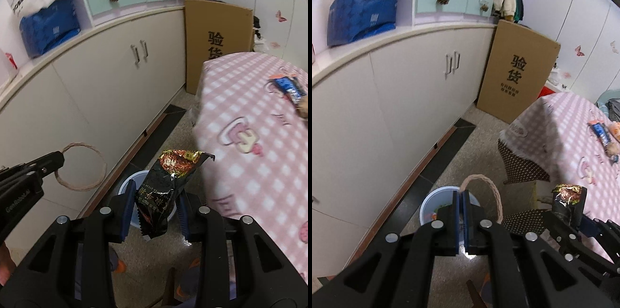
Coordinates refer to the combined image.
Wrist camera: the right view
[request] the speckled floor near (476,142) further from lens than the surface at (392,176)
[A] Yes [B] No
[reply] [A]
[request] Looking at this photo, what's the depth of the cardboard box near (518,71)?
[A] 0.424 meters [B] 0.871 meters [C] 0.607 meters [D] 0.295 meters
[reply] [B]
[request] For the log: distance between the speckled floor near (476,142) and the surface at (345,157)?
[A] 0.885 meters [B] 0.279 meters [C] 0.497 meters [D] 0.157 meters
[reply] [A]
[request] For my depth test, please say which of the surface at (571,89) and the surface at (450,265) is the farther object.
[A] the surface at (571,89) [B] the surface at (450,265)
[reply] [A]
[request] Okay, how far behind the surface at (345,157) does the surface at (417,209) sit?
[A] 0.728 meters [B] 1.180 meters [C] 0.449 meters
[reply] [C]
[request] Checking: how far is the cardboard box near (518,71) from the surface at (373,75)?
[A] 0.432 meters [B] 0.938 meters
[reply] [B]
